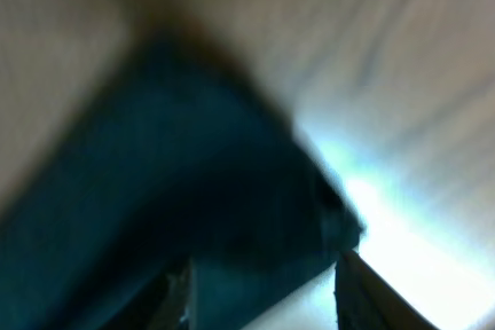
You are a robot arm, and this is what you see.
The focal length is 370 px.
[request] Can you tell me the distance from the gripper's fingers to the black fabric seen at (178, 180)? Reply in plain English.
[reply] I'd put it at 3.6 inches.
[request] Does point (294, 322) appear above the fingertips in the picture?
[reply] No.
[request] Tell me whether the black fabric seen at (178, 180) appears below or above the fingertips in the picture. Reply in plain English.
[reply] In the picture, the black fabric seen at (178, 180) is above the fingertips.
